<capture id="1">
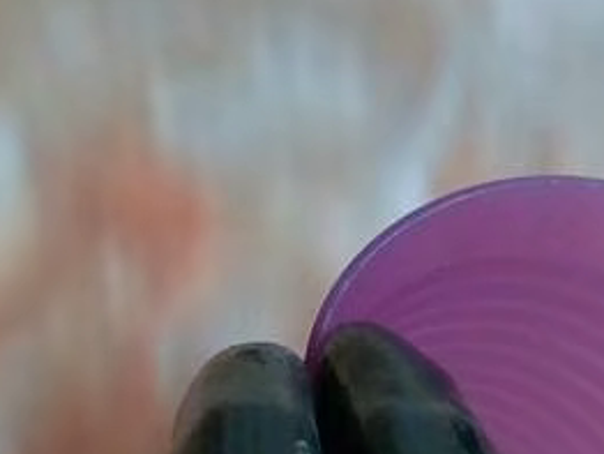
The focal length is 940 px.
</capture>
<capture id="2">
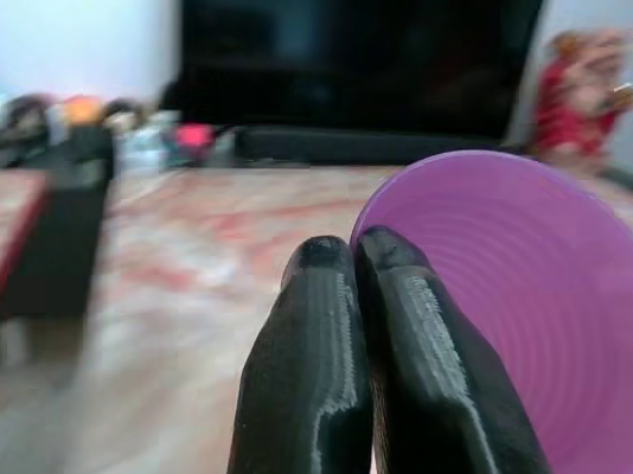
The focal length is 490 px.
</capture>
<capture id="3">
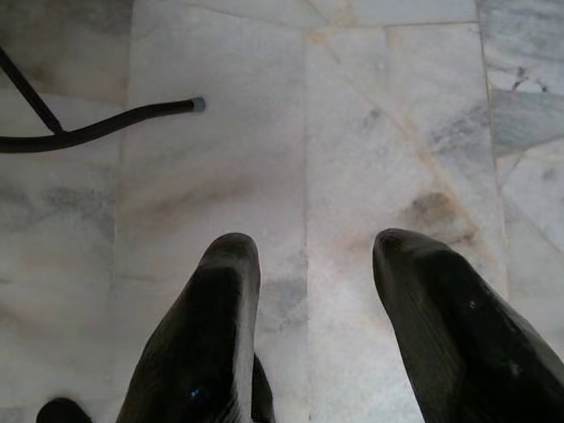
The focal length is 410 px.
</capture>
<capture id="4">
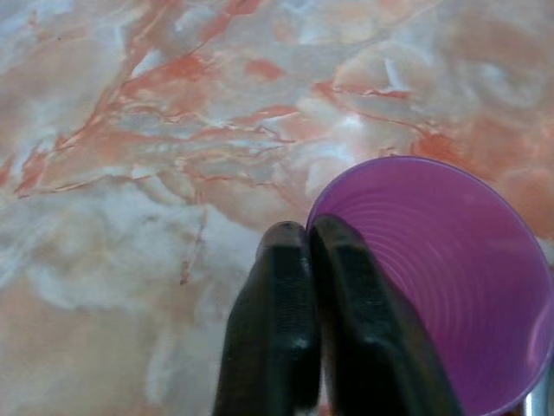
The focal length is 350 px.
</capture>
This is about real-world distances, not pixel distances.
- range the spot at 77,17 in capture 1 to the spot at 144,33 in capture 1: 2.5 centimeters
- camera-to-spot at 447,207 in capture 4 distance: 12.8 centimeters
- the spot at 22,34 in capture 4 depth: 25.8 centimeters
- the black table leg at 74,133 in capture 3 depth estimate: 69.9 centimeters
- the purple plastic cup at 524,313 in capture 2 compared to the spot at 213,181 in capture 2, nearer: the purple plastic cup at 524,313 in capture 2
